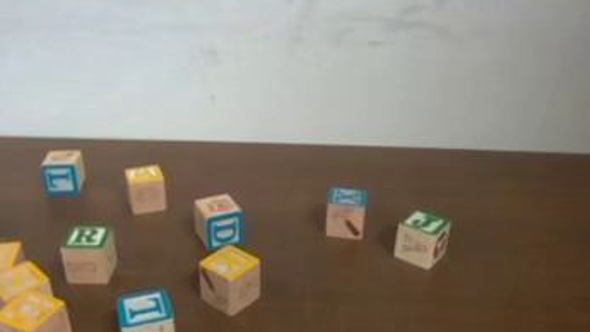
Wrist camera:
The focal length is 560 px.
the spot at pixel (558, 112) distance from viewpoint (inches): 24.1
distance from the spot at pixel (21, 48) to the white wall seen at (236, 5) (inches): 9.3
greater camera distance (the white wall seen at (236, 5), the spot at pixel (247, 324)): white wall seen at (236, 5)
